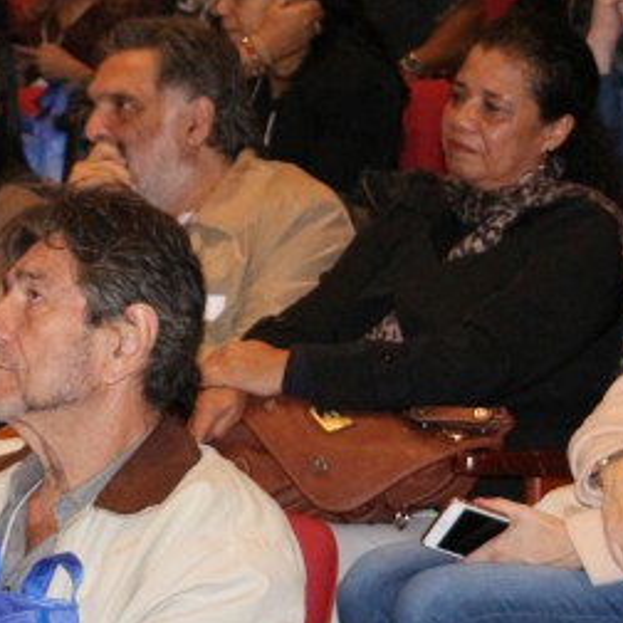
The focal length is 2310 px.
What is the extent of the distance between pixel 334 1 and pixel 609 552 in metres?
1.85

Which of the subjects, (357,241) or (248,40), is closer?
(357,241)

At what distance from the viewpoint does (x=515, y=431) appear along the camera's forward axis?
3.19 meters

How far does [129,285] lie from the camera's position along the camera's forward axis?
2.31 m

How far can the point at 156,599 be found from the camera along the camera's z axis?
211 cm

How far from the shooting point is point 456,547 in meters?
2.77

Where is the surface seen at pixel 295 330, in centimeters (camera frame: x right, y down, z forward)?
(-2, 3, 339)

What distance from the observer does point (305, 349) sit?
3167 millimetres

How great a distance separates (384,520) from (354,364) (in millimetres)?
252

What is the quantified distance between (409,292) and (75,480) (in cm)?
107

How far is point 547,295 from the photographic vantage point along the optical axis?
310cm

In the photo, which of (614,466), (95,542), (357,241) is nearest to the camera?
(95,542)

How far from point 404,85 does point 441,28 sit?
2.39 ft

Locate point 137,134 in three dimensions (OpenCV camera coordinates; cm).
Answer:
(-27, -28, 361)

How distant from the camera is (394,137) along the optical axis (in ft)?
13.8

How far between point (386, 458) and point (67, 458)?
73 cm

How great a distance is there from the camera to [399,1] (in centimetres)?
504

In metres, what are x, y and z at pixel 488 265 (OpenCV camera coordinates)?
(0.25, -0.06, 3.23)

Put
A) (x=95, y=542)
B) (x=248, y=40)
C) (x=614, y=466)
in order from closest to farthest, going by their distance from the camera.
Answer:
(x=95, y=542), (x=614, y=466), (x=248, y=40)

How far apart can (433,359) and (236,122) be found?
740 millimetres

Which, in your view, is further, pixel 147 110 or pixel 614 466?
pixel 147 110

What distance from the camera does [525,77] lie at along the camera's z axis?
3326 millimetres

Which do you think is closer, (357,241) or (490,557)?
(490,557)
